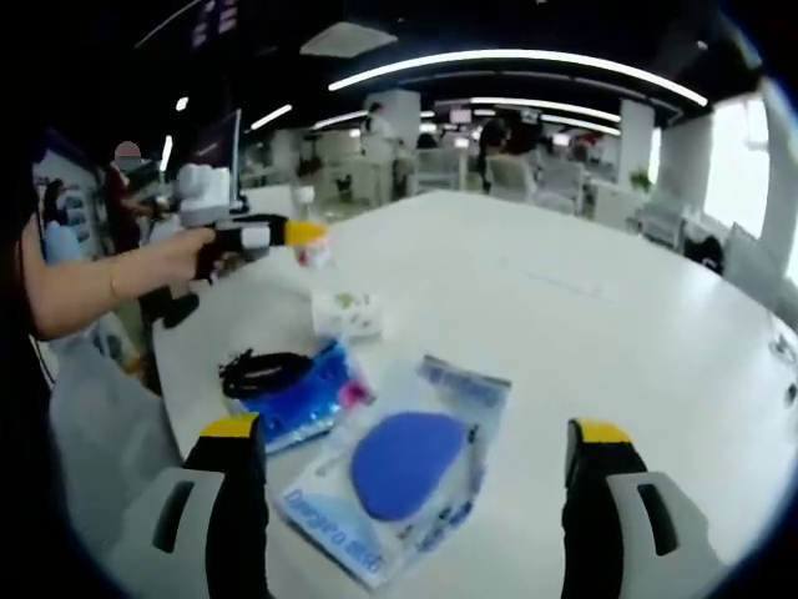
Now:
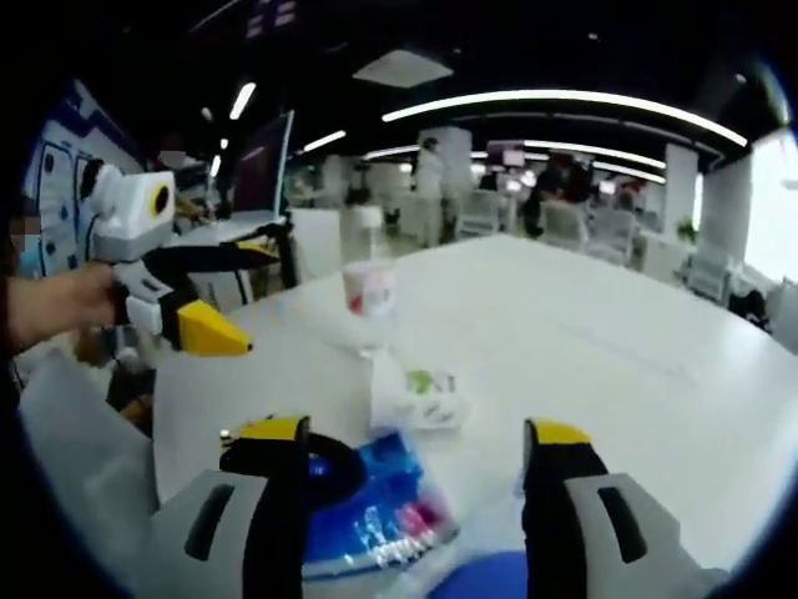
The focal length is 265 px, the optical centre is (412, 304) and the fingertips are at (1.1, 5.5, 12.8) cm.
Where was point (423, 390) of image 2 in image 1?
[346, 306]
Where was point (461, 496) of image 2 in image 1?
[381, 378]
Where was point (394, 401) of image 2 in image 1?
[328, 315]
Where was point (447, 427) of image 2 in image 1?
[370, 333]
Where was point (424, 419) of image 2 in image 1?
[350, 327]
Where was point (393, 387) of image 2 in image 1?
[326, 306]
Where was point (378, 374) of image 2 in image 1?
[316, 304]
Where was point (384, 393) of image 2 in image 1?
[320, 311]
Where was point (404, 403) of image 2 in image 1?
[334, 316]
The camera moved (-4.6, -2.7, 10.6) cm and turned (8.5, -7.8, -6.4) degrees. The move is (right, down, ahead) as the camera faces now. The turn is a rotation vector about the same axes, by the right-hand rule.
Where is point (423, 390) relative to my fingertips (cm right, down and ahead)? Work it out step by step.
Match in image 1: (346, 306)
Lens distortion: too large to triangulate
Depth by eye: about 19.7 cm
Right of the camera: about 0.8 cm
Down from the camera: about 6.7 cm
From the fingertips = (right, down, depth) - fingertips = (0.8, 6.7, 19.7) - (1.1, 5.5, 12.8) = (-0.3, 1.2, 6.9) cm
If I closed now, would that point be between the fingertips? no
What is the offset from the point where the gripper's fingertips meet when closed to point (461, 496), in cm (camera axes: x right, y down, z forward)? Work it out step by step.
Match in image 1: (381, 378)
Lens distortion: too large to triangulate
Depth by eye: about 16.0 cm
Right of the camera: about 3.8 cm
Down from the camera: about 14.6 cm
From the fingertips = (right, down, depth) - fingertips = (3.8, 14.6, 16.0) - (1.1, 5.5, 12.8) = (2.7, 9.1, 3.2) cm
If I closed now, would that point be between the fingertips? no
